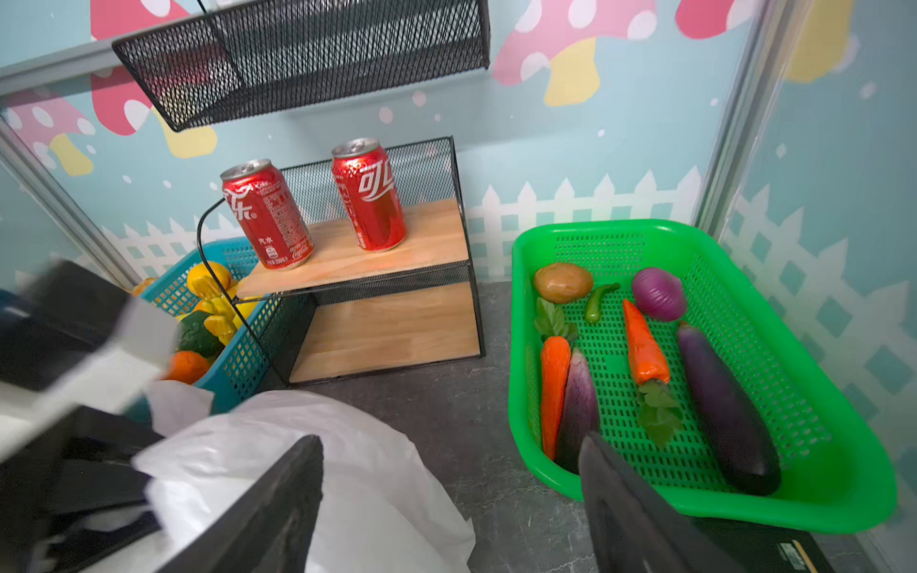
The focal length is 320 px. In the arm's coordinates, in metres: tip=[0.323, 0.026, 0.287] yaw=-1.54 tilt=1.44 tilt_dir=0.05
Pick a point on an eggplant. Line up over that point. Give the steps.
Eggplant: pixel (724, 406)
Going straight down, the gripper lands: below the picture
Offset right in the picture ≈ 0.239 m
Offset up in the picture ≈ 0.140 m
Picture right, in the arm's axes = (cos(yaw), sin(yaw)) = (cos(-1.54), sin(-1.54)) = (0.031, -1.000)
Picture up, in the arm's axes = (-sin(yaw), cos(yaw)) = (1.000, 0.031)
Move = offset right × picture right + offset up × picture up = 0.239 × (0.031, -1.000) + 0.140 × (1.000, 0.031) = (0.147, -0.235) m
Goal = tip + move = (0.323, 0.026) + (0.147, -0.235) = (0.470, -0.209) m
Distance to move = √(0.147² + (-0.235)²) = 0.277 m
Lined up before moving (within 0.02 m)? 0.277 ≥ 0.02, so no
